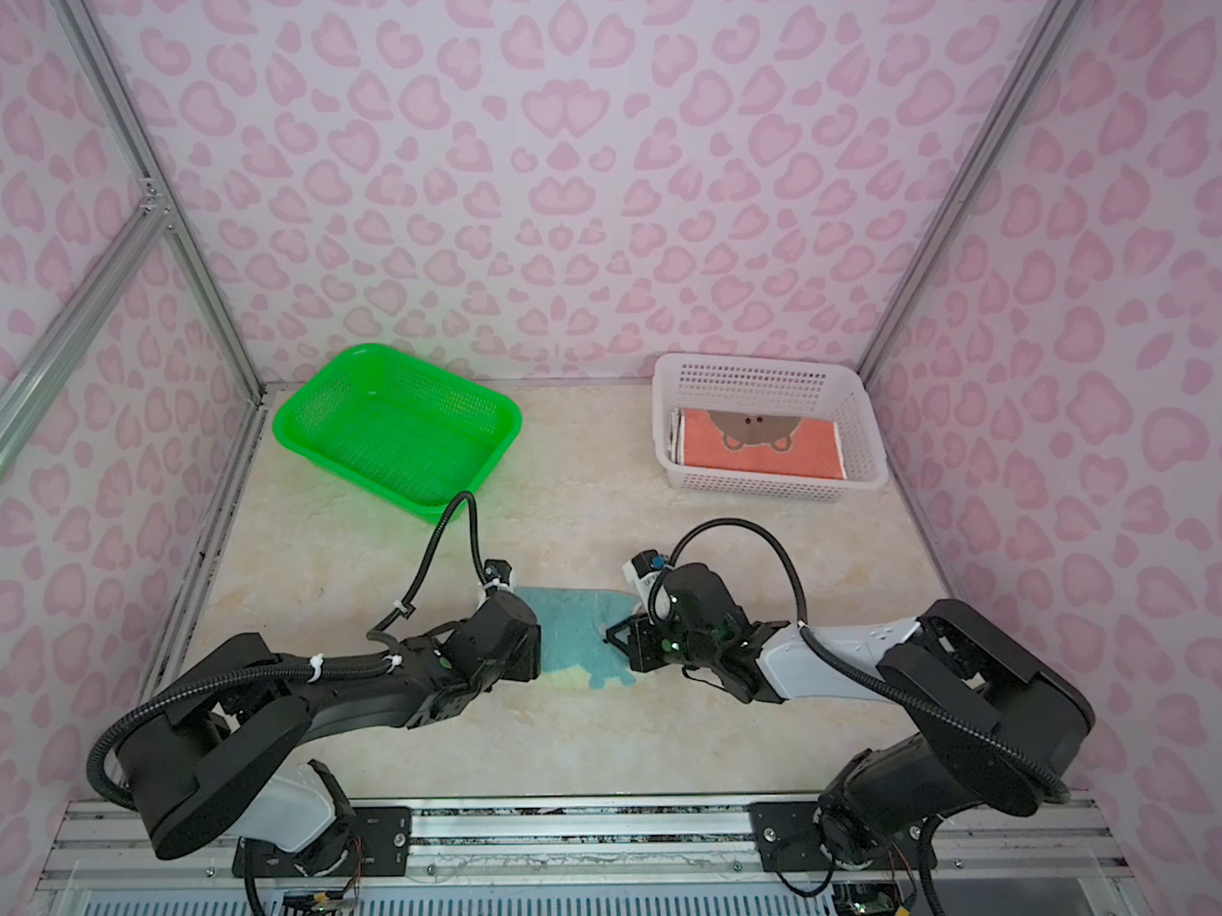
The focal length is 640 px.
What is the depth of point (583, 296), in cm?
112.4
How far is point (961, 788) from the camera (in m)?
0.474
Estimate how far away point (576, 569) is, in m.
0.981
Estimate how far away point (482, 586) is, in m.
0.790
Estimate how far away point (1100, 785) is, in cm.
77.6
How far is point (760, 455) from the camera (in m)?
1.053
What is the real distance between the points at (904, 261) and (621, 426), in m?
0.544
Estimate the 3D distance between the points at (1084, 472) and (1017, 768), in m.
0.543
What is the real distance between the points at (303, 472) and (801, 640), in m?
0.831
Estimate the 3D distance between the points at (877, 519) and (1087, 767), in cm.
38.9
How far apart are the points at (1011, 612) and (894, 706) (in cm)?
58.3
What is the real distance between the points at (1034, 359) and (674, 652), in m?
0.631
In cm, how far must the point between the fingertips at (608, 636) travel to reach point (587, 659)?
5.2
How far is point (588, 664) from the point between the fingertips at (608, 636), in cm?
6.1
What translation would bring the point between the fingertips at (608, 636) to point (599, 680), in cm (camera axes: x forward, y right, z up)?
-5.3, -1.8, -4.3
